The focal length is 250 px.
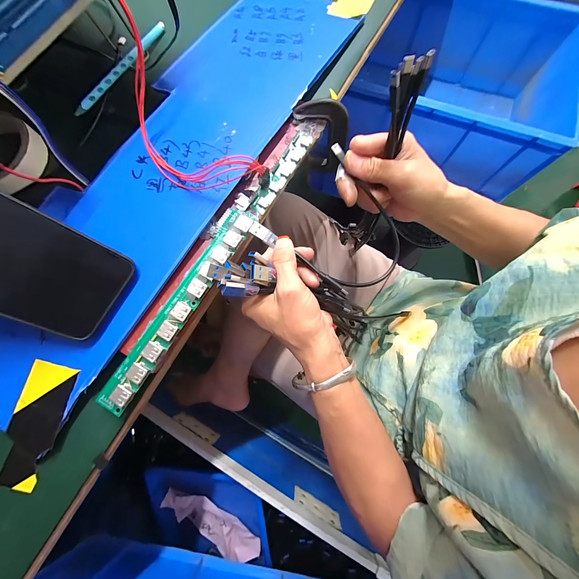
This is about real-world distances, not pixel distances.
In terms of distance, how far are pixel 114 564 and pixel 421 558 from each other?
16.99 inches

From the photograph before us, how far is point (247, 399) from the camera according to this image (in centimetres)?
49.5

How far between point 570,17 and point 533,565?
0.925 m

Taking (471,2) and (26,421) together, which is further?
(471,2)

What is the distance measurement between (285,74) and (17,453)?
1.431 feet

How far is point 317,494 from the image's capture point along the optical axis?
478 millimetres

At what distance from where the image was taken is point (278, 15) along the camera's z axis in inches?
12.17

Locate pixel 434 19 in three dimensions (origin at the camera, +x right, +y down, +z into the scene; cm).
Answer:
(32.9, -61.0, 57.5)

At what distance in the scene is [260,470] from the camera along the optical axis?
0.457 meters

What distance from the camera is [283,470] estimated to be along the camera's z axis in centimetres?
49.9

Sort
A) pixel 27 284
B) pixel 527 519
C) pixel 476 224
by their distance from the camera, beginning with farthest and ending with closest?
pixel 476 224, pixel 27 284, pixel 527 519

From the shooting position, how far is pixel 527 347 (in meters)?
0.161

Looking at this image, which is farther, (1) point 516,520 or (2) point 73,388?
(2) point 73,388

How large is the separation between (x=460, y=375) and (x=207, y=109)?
0.364 m

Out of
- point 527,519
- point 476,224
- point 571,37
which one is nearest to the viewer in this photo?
point 527,519

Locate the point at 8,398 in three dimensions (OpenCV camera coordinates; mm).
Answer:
(-230, 90, 209)

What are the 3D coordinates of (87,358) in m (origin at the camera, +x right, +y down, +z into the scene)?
(-0.168, 0.058, 0.212)

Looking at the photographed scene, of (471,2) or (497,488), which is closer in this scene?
(497,488)

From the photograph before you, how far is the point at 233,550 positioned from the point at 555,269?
2.221 ft

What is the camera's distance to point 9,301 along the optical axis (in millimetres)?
185

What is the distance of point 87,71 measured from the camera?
316 mm

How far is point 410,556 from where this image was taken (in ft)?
0.621

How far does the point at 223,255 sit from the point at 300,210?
0.212m
